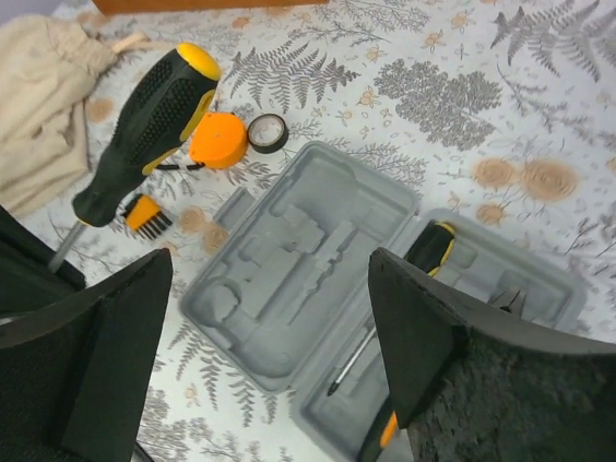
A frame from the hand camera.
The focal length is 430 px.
Operator: Identify whether the black-and-yellow screwdriver @ x=168, y=102 is left or right of the gripper in the image.
Robot: It's left for the black-and-yellow screwdriver @ x=168, y=102.
Operator: What's the distance between the gripper's fingertips and the grey case @ x=280, y=300?
Robot: The gap is 219 mm.
Operator: remaining gripper advance to the black-and-yellow screwdriver @ x=168, y=102?
Robot: Estimated 36 mm.
